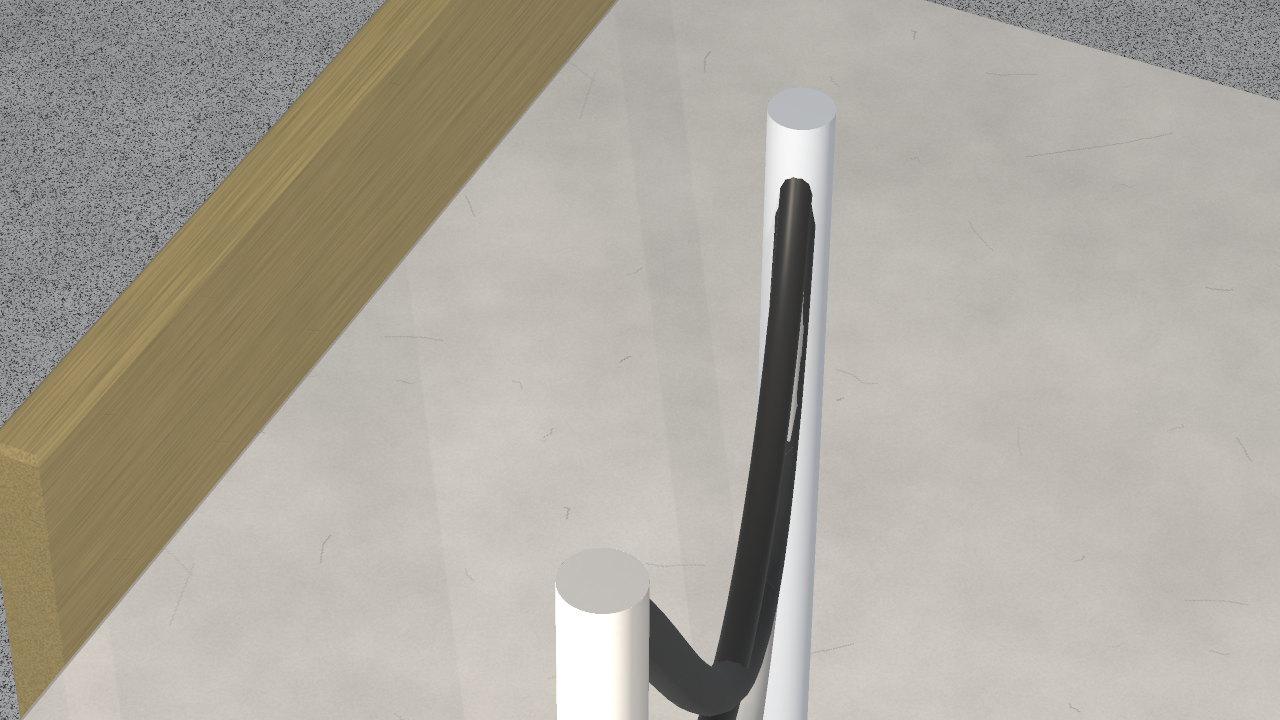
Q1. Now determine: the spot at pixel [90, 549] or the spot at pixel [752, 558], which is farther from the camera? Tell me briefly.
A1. The farther one is the spot at pixel [90, 549].

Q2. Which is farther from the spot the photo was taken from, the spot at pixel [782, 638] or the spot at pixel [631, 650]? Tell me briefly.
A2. That's the spot at pixel [782, 638].

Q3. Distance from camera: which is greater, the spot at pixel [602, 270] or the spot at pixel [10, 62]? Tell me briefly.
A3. That's the spot at pixel [10, 62].

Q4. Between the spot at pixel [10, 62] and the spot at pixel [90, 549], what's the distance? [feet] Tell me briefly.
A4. About 2.3 feet, straight-line.

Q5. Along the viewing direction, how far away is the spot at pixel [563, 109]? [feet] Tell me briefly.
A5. The camera is 4.2 feet from the spot at pixel [563, 109].

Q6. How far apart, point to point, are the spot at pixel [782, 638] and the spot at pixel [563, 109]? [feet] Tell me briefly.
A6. Roughly 1.3 feet in a straight line.

